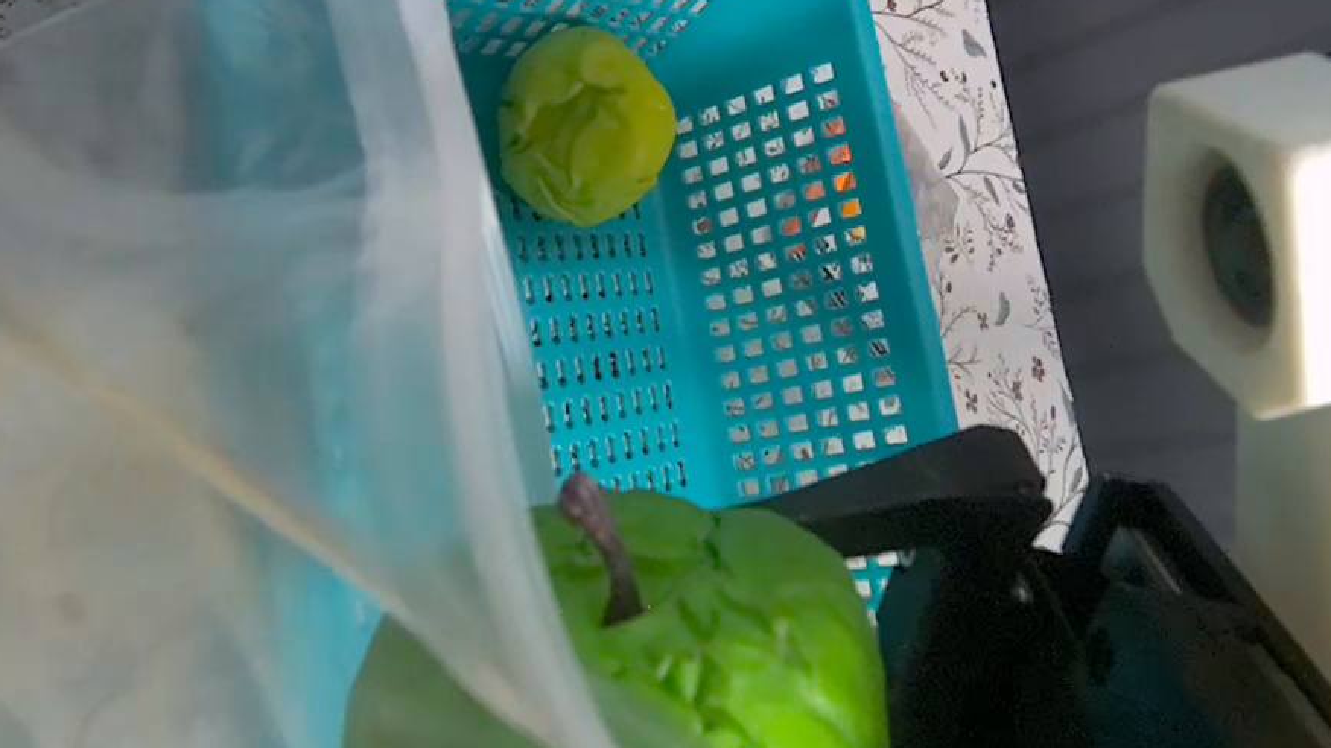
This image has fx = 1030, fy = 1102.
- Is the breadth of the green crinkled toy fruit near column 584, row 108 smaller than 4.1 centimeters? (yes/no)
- No
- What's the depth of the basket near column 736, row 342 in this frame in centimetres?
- Approx. 43.7 centimeters
